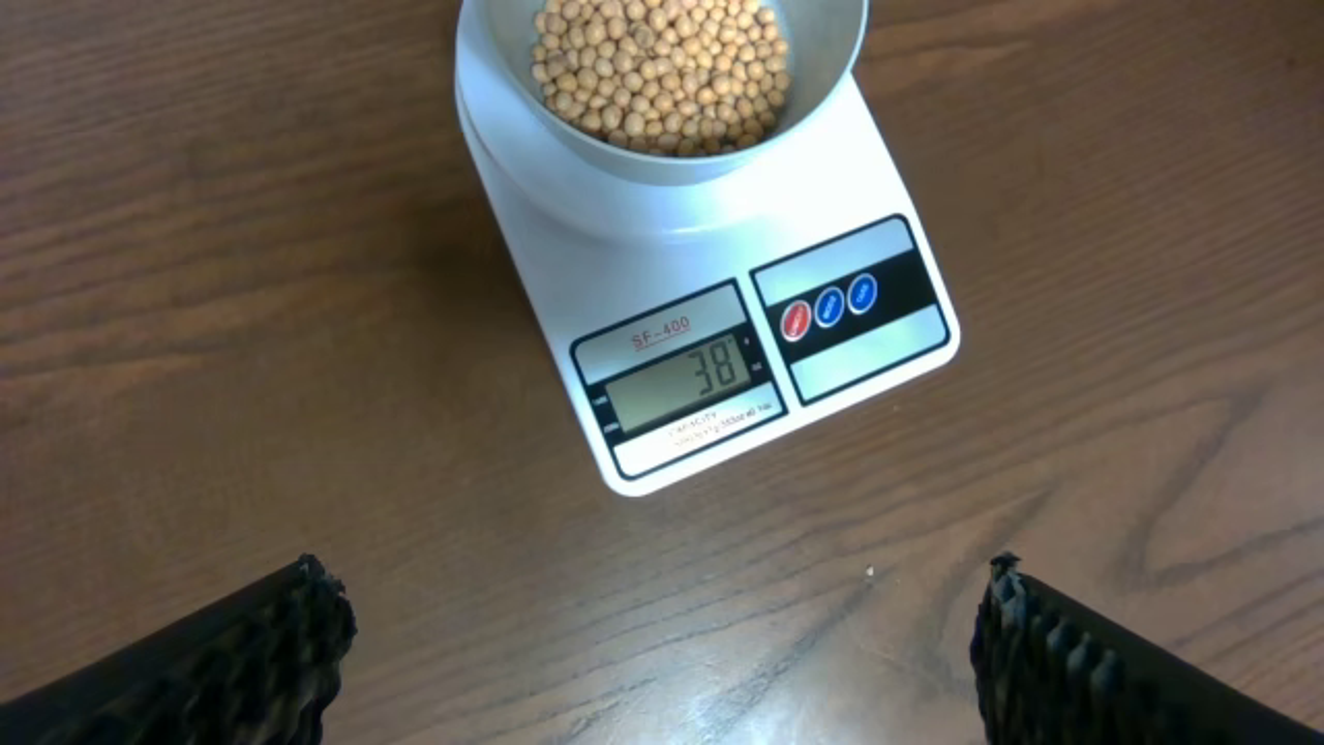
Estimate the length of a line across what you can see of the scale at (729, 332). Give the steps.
Physical size ~ 15.1 cm
Edges: (515, 265), (871, 120)
Apparent size = sqrt((871 - 515)**2 + (265 - 120)**2) = 384 px
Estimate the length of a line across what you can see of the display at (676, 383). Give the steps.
Physical size ~ 5.1 cm
Edges: (615, 408), (742, 357)
Apparent size = sqrt((742 - 615)**2 + (408 - 357)**2) = 137 px
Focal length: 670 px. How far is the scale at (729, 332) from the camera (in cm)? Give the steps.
Depth = focal length * physical size / apparent size = 670 * 15.1 / 384 = 26.3 cm
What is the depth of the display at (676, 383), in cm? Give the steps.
Depth = focal length * physical size / apparent size = 670 * 5.1 / 137 = 24.9 cm
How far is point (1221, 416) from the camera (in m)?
0.29
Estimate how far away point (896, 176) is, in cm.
26.4
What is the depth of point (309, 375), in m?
0.26
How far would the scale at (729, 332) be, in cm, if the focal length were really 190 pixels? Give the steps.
Depth = focal length * physical size / apparent size = 190 * 15.1 / 384 = 7.5 cm
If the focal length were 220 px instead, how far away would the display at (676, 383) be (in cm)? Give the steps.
Depth = focal length * physical size / apparent size = 220 * 5.1 / 137 = 8.2 cm
